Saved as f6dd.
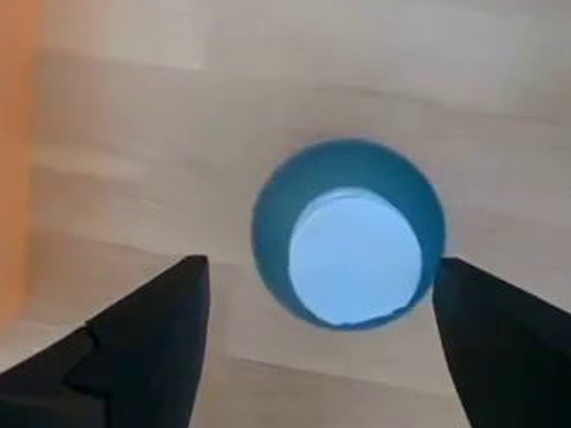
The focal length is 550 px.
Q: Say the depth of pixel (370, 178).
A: It's roughly 12.2 cm from the lens.
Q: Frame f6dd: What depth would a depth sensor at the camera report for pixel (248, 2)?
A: It's about 26.4 cm away.
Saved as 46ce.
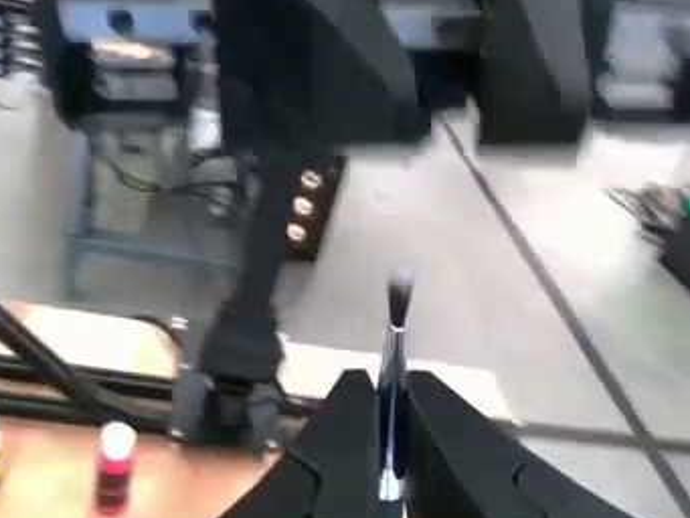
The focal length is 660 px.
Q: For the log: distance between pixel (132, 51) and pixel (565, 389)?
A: Close to 256.7 cm.
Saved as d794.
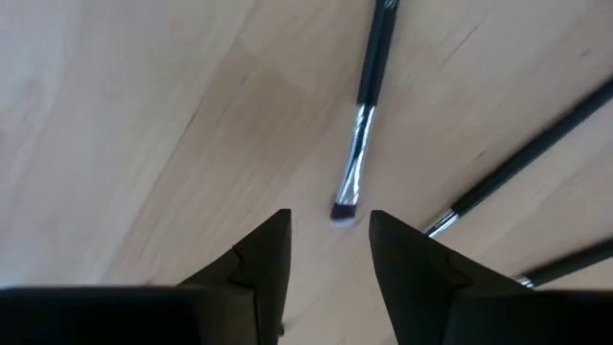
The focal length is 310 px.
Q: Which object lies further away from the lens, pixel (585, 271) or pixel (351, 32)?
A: Pixel (585, 271) lies farther out.
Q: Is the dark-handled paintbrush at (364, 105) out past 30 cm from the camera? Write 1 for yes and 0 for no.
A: 0
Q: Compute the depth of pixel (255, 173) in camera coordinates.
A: 13.1 cm, roughly.
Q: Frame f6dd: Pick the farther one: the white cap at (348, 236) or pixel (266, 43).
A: The farther one is pixel (266, 43).
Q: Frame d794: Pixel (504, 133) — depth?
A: Close to 12.2 cm.
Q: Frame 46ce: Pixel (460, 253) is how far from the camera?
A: Maybe 320.7 cm.
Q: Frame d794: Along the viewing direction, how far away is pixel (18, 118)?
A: The camera is 12.5 cm from pixel (18, 118).
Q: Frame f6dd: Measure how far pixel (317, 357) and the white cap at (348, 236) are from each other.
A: It's about 18.4 cm.
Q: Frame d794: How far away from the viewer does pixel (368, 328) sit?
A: Somewhere near 16.3 cm.
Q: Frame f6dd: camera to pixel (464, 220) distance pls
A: Somewhere near 27.1 cm.
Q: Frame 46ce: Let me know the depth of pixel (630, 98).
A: Pixel (630, 98) sits about 18.7 cm away.
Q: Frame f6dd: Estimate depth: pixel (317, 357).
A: Pixel (317, 357) sits about 28.6 cm away.
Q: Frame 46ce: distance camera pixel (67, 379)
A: About 67.2 cm from the camera.
